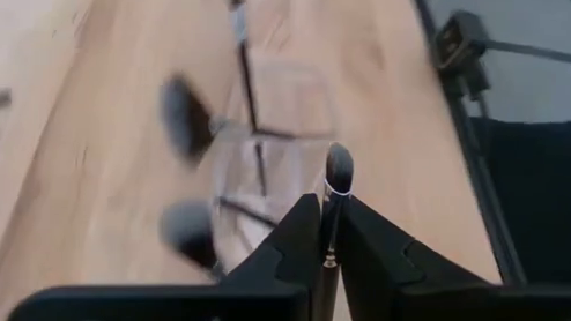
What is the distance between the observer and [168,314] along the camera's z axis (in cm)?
3.5

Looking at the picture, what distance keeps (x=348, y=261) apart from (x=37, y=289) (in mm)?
213

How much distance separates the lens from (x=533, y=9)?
2.202 metres

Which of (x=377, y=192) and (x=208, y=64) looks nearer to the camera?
(x=377, y=192)

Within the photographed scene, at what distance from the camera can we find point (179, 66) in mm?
325

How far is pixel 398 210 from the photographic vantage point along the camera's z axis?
0.962 ft

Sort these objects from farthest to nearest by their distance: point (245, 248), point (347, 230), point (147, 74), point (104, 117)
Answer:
point (147, 74) → point (104, 117) → point (245, 248) → point (347, 230)

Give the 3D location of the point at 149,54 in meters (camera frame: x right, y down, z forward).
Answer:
(-0.118, -0.092, 0.326)

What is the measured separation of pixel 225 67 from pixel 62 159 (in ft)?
0.490

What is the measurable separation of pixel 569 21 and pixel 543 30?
298mm

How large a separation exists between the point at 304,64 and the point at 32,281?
0.879 ft

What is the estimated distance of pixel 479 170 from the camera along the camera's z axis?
0.327 metres

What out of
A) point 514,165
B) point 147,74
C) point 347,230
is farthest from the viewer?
point 514,165

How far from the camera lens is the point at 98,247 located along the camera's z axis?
0.239 meters

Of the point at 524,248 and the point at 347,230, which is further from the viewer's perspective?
the point at 524,248

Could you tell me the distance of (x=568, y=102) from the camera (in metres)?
1.799

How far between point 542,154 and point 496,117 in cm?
127.9

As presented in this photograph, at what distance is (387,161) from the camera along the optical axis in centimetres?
31.6

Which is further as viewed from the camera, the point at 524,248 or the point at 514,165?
the point at 514,165

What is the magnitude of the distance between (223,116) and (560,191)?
43.3 centimetres

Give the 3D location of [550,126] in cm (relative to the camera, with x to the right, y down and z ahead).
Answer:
(41.0, -5.3, 56.1)

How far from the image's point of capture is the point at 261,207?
27.3 centimetres

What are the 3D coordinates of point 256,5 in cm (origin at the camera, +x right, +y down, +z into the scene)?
(-3.1, -16.2, 38.6)
